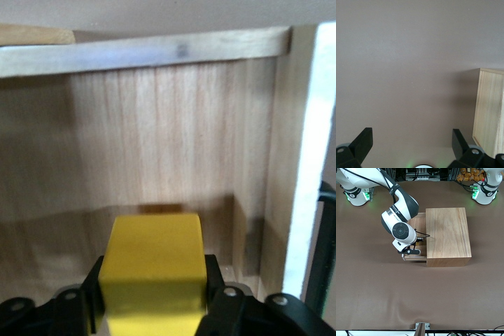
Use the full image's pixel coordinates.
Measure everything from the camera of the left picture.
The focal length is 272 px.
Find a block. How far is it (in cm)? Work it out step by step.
Position in the image: (153, 266)
Opposite edges: (98, 274), (206, 274)
Size in pixels = 206 − 98 = 108 px
Real size ≈ 4.9 cm
Depth = focal length × real size / size in pixels = 272 × 4.9 / 108 = 12.3 cm
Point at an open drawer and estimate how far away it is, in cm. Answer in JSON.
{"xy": [160, 154], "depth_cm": 15.3}
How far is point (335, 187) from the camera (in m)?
0.305
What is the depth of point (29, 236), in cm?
17.7
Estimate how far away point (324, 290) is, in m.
0.164
